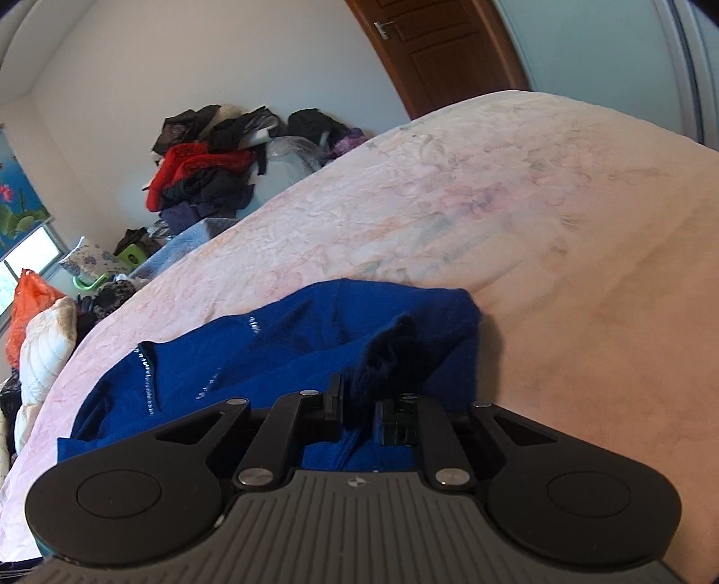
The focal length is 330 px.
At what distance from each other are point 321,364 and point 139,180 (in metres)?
2.855

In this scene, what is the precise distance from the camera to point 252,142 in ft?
5.652

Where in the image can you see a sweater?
[387,355]

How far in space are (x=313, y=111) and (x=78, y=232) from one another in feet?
7.282

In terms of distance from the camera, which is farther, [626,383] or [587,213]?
[587,213]

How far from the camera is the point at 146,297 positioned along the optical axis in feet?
2.042

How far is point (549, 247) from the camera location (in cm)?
17.9

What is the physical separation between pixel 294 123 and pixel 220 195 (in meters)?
0.738

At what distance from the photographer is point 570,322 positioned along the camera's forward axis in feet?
0.451

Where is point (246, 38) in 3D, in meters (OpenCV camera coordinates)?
(-0.742, -1.742, 1.636)

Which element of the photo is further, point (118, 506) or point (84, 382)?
point (84, 382)

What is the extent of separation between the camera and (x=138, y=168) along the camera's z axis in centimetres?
212.8

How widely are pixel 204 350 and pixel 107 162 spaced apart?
2897 millimetres

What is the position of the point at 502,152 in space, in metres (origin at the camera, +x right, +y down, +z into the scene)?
(0.151, -0.152, 0.300)

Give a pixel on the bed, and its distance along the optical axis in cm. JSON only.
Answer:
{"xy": [539, 225], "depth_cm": 19.7}

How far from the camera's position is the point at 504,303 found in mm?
169

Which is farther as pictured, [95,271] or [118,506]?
[95,271]

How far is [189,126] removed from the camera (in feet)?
5.133

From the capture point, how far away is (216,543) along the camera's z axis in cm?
3.7
